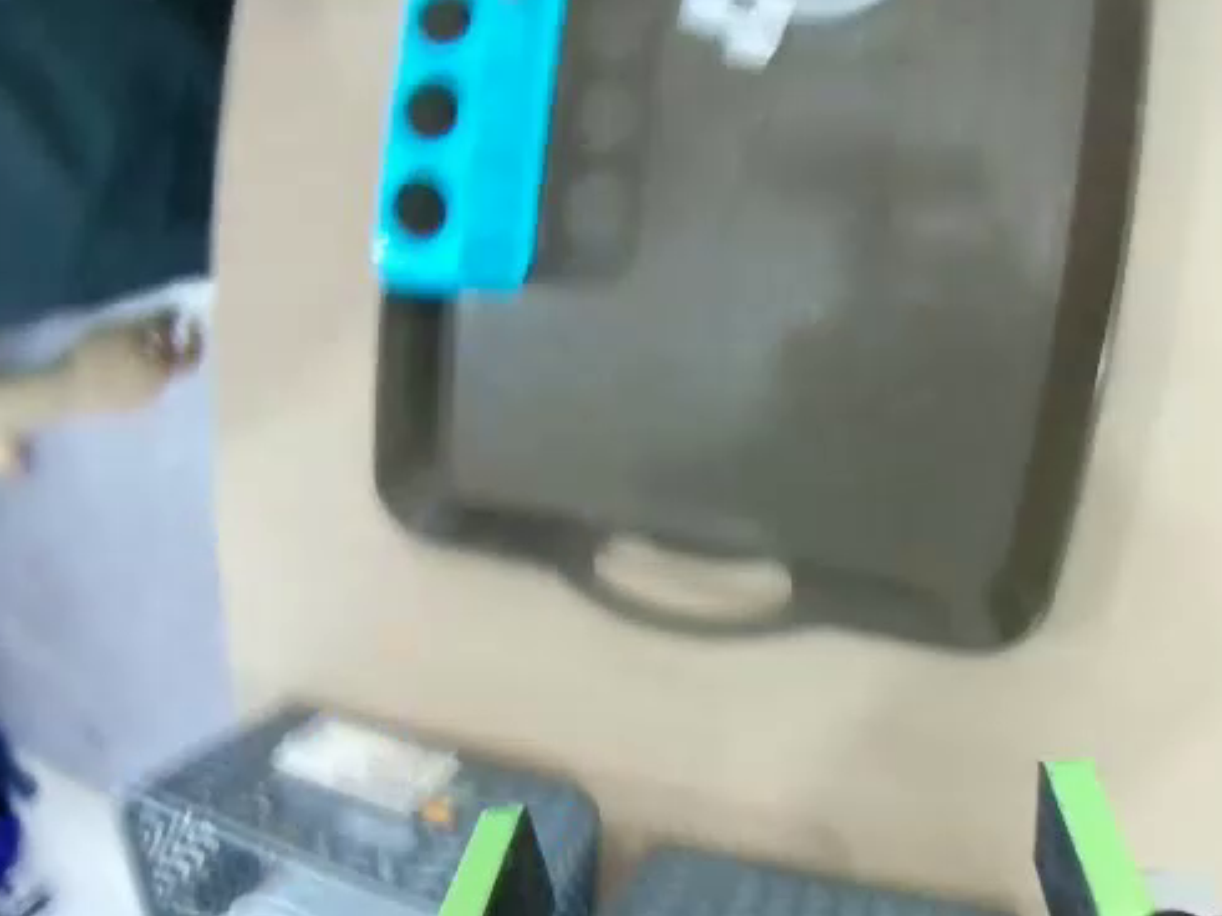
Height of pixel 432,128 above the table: 5.3 cm
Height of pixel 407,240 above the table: 5.9 cm
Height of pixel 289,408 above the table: 0.0 cm
